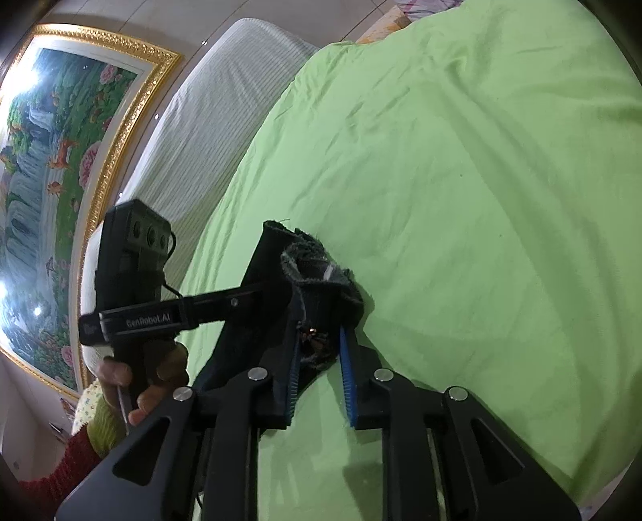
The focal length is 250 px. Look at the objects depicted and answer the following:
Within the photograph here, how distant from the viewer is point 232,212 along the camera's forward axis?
47.8 cm

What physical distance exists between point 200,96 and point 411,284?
2.204 feet

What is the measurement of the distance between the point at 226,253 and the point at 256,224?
0.404ft

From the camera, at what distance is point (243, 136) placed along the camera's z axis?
1.798ft

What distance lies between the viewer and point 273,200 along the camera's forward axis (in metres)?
0.330

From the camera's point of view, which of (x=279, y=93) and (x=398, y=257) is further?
(x=279, y=93)

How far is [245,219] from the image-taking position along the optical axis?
16.03 inches

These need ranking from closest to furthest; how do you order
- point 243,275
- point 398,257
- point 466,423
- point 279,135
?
point 466,423, point 398,257, point 243,275, point 279,135

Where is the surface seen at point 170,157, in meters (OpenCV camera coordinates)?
(-0.380, -0.279, 0.508)

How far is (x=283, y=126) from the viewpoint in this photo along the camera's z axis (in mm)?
448

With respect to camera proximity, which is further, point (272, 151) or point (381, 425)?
point (272, 151)

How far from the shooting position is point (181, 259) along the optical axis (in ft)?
1.950

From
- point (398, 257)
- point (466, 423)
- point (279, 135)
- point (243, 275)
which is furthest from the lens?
point (279, 135)

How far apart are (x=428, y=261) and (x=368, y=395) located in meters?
0.072

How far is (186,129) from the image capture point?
1.629 feet

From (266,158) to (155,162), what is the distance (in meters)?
0.335

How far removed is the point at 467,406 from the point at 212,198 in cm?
64.3

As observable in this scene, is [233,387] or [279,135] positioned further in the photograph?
[279,135]

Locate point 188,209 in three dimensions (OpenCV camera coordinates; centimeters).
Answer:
(-33.6, -14.7, 56.4)

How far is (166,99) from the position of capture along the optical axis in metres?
0.536

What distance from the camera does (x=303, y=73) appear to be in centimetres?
45.4

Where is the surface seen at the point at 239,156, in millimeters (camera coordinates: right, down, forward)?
(-201, -277, 564)

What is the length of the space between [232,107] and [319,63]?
9.69 inches
